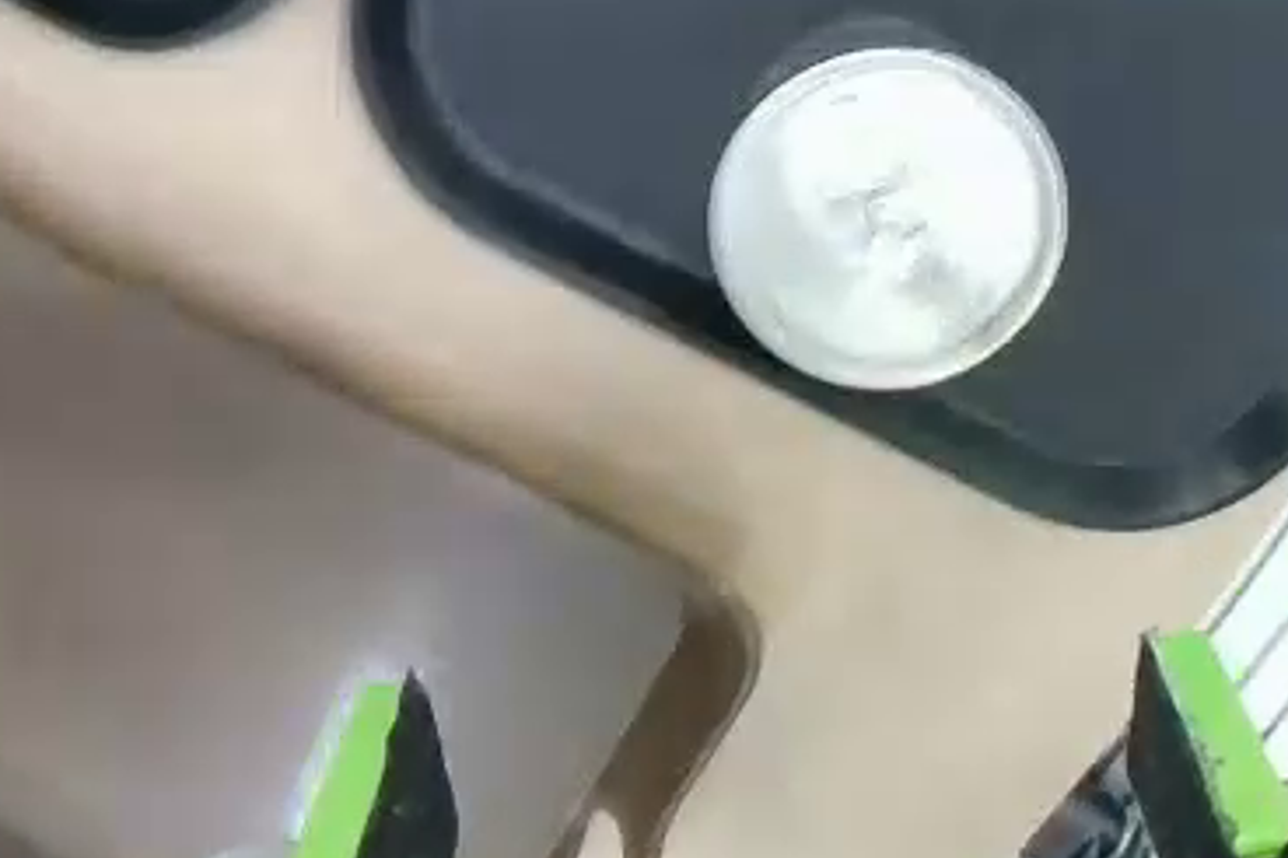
The upright can width? Roughly is fine. 5 centimetres
